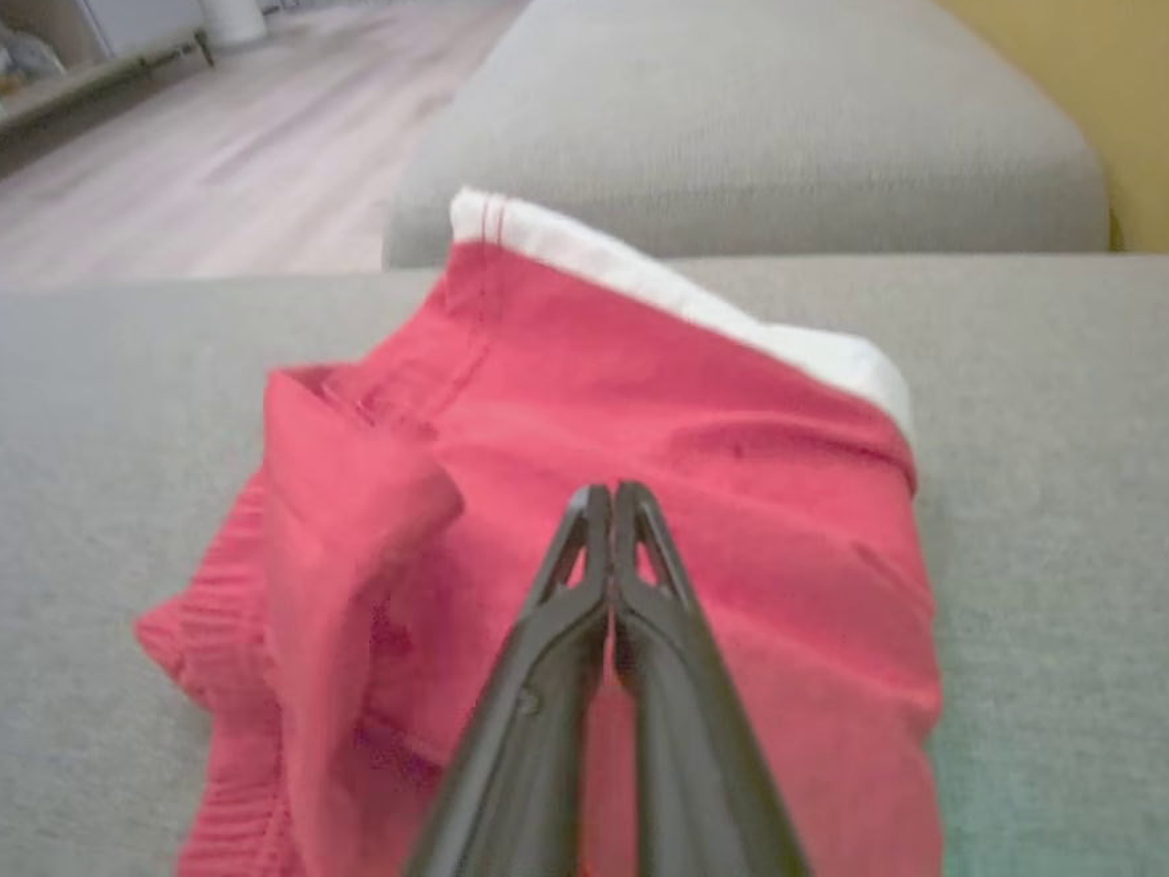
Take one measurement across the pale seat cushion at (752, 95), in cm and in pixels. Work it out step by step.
True span ≈ 50.1 cm
Opposite edges: (454, 102), (1038, 90)
Apparent span = √((1038 − 454)² + (102 − 90)²) = 584 px
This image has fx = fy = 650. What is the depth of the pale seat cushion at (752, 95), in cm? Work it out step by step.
Depth = focal length × true span / apparent span = 650 × 50.1 / 584 = 55.8 cm
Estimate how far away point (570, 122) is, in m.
0.52
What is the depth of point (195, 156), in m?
1.76
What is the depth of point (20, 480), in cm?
23.4
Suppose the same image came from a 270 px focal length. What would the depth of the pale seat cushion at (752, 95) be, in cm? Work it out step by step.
Depth = focal length × true span / apparent span = 270 × 50.1 / 584 = 23.2 cm
